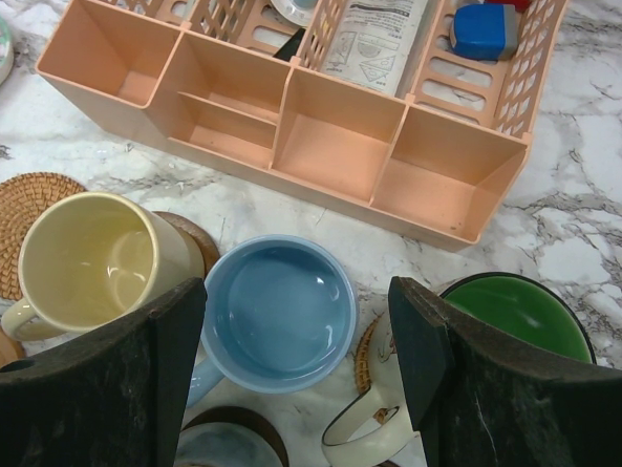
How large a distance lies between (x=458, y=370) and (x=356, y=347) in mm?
250

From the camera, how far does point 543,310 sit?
22.2cm

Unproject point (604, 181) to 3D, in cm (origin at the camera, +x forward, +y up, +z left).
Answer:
(34.9, 4.5, -25.3)

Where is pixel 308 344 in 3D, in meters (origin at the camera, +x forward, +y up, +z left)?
(0.309, -0.083, 0.002)

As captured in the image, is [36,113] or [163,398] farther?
[36,113]

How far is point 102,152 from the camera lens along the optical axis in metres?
0.356

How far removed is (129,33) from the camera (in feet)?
1.003

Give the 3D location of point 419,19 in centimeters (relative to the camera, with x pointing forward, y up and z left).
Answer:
(35.4, 18.5, -9.4)

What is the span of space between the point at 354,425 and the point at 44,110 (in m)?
0.365

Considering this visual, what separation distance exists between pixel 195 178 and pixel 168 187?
0.024 meters

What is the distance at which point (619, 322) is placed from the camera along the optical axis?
32.6cm

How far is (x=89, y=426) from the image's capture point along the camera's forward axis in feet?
0.232

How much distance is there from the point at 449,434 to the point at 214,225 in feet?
0.925

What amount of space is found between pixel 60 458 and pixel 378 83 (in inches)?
13.46

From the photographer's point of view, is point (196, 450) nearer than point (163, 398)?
No

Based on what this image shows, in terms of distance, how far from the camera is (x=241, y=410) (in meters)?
0.311

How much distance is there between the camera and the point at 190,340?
131mm

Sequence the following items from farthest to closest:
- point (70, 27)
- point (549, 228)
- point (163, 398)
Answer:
point (549, 228)
point (70, 27)
point (163, 398)

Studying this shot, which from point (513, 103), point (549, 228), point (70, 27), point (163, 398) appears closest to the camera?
point (163, 398)

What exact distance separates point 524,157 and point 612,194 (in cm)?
14.9

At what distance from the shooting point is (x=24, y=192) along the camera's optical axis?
34.2cm

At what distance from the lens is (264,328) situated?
312 mm

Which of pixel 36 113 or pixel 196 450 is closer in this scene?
pixel 196 450
